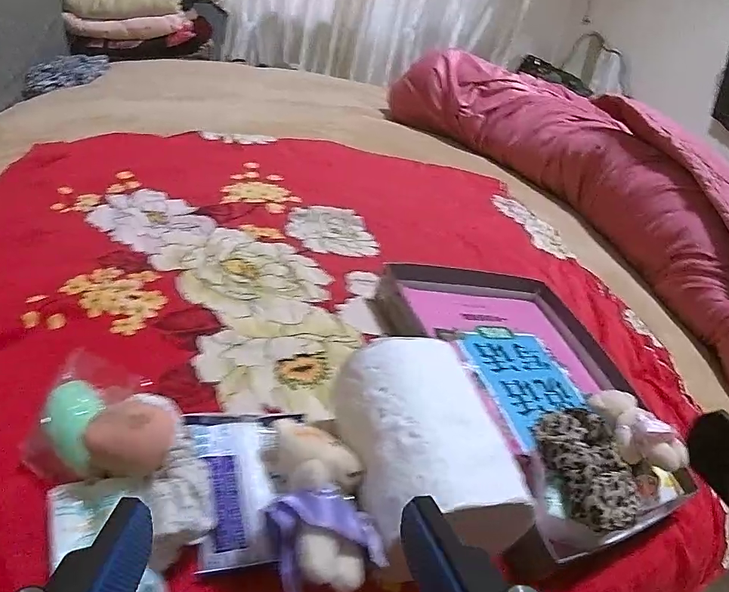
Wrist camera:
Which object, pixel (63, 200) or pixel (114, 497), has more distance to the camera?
pixel (63, 200)
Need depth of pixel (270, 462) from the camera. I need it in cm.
approximately 24.2 centimetres
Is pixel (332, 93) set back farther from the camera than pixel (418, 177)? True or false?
true
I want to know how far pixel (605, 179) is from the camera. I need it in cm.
approximately 91.3 centimetres
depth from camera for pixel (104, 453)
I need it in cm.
approximately 18.5 centimetres
